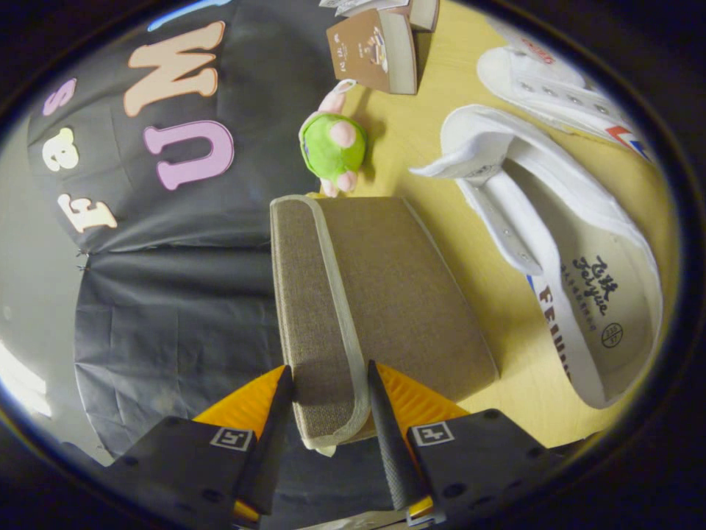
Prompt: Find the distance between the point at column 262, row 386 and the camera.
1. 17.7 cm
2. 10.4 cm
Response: 2. 10.4 cm

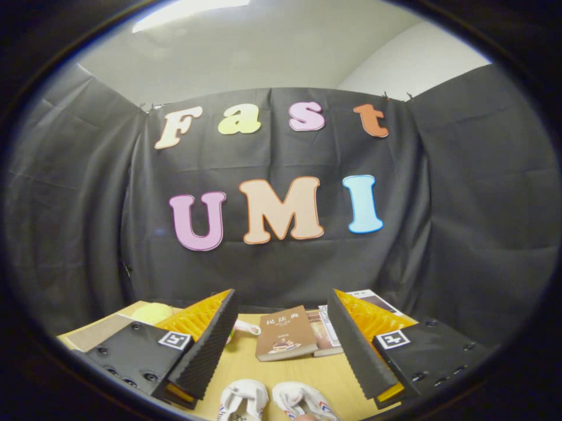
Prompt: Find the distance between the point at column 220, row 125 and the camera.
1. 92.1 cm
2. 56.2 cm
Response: 1. 92.1 cm

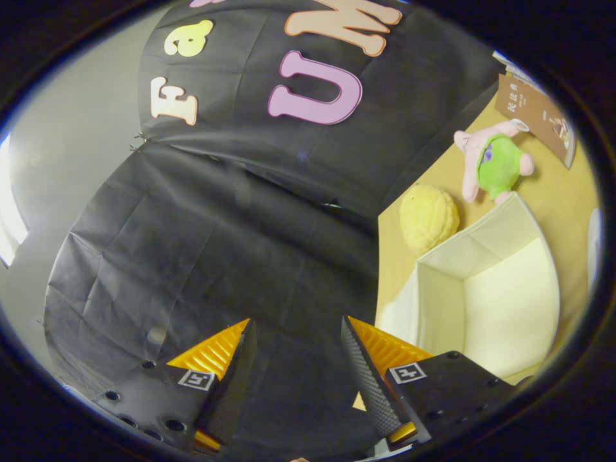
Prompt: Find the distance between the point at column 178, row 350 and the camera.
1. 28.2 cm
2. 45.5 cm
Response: 2. 45.5 cm

